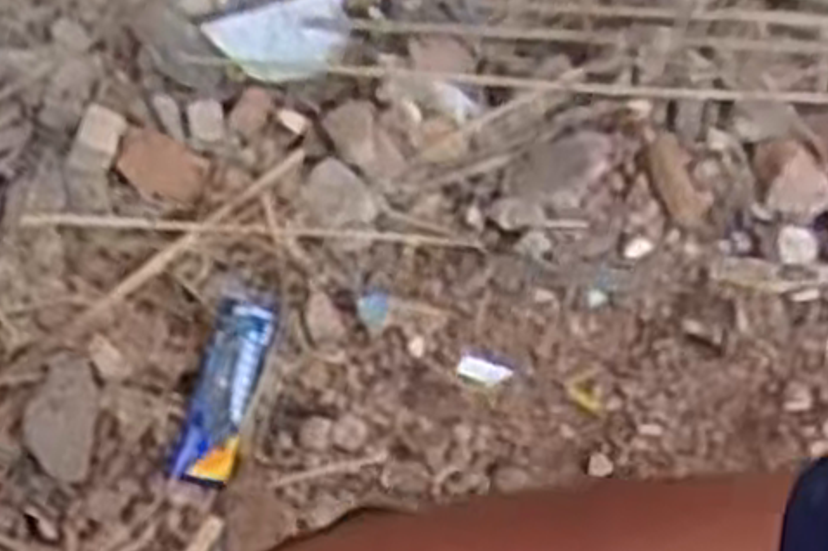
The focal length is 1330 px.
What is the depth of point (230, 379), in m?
1.063
